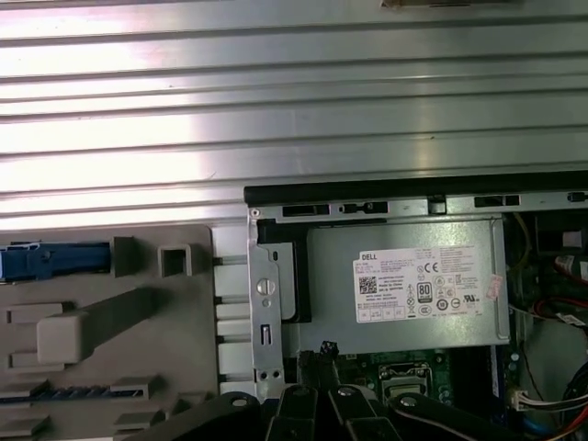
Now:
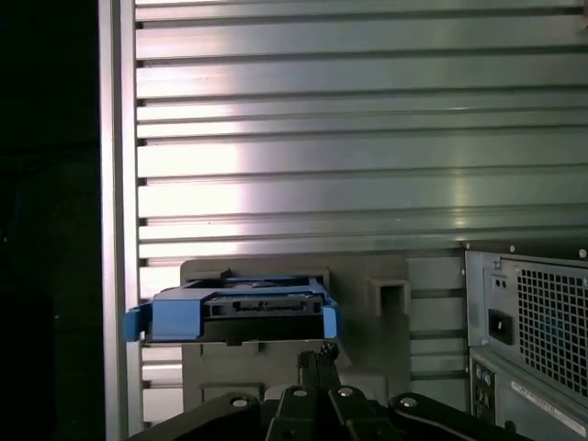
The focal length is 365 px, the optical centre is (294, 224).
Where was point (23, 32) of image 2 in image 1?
out of view
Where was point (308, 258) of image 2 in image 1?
[115, 230]
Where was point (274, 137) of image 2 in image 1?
[83, 116]
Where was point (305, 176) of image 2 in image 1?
[113, 153]
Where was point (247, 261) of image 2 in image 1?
[57, 234]
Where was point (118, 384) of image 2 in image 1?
out of view
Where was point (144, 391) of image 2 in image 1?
out of view
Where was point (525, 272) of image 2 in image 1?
hidden
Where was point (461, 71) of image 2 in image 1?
[261, 48]
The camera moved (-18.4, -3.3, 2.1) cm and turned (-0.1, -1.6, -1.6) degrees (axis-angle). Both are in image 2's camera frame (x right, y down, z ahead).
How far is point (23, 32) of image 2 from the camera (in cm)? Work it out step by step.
Same point in image 1: out of view, so can't triangulate
Depth by eye ≈ 119.7 cm
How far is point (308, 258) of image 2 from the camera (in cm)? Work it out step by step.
Same point in image 1: (115, 230)
Lens distortion: small
Corrected for the turn = (115, 230) rotated by (0.1, 1.6, 1.6) degrees = (127, 224)
Shift in x = 127 - 308 = -181 px
Pixels from centre = 127 - 294 = -167 px
Depth = (focal length × move right - pixels from centre × move ahead) / shift = (365 × (-18.4) - (-167) × 2.1) / (-181) = (-6716 - (-350.7)) / (-181) = -6365.3 / (-181) = 35.2 cm
